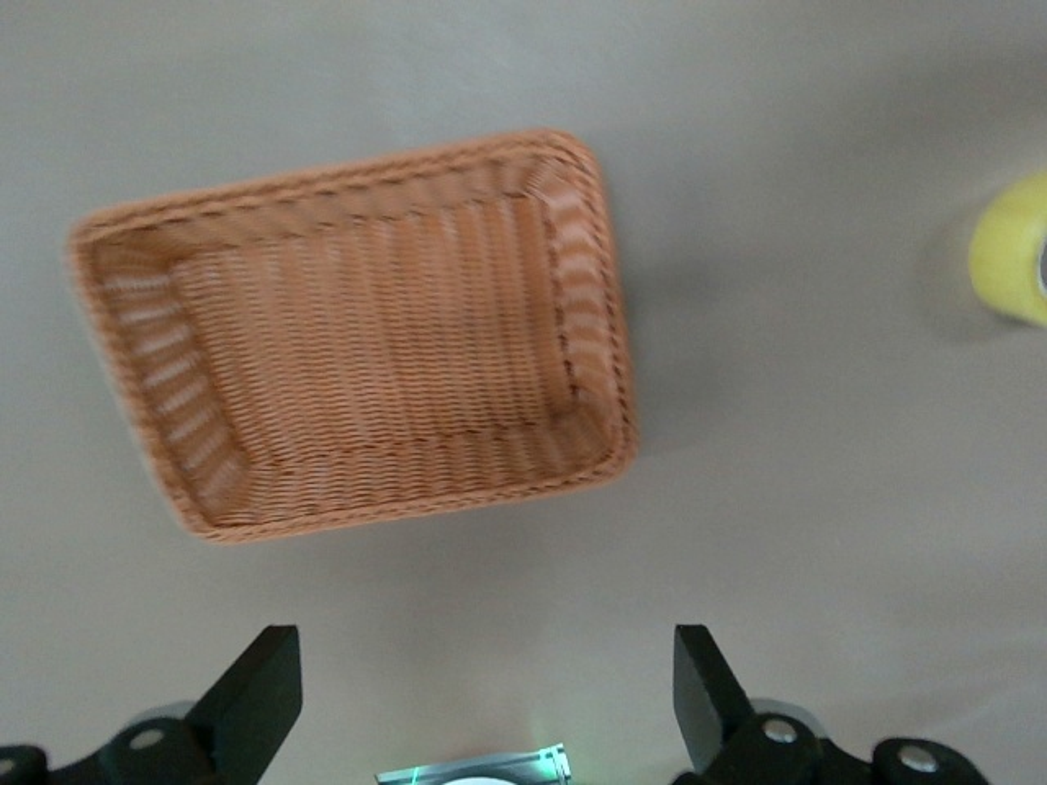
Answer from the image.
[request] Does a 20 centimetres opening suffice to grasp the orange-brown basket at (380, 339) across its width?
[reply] No.
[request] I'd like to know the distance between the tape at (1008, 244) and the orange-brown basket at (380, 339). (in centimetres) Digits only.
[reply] 45.0
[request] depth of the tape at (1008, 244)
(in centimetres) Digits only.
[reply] 43.6
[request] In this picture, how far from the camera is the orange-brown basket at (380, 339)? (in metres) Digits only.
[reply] 0.475
